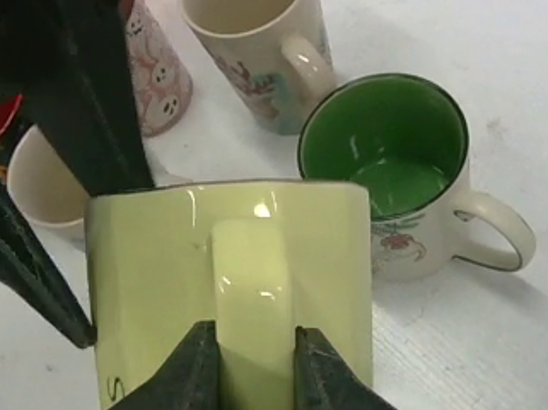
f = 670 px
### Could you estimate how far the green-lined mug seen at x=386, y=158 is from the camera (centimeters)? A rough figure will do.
51 centimeters, roughly.

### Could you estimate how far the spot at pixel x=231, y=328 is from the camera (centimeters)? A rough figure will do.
13 centimeters, roughly.

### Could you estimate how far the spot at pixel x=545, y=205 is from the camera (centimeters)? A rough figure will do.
48 centimeters, roughly.

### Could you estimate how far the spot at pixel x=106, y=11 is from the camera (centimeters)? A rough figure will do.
17 centimeters, roughly.

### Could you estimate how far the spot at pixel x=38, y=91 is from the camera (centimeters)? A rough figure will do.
19 centimeters, roughly.

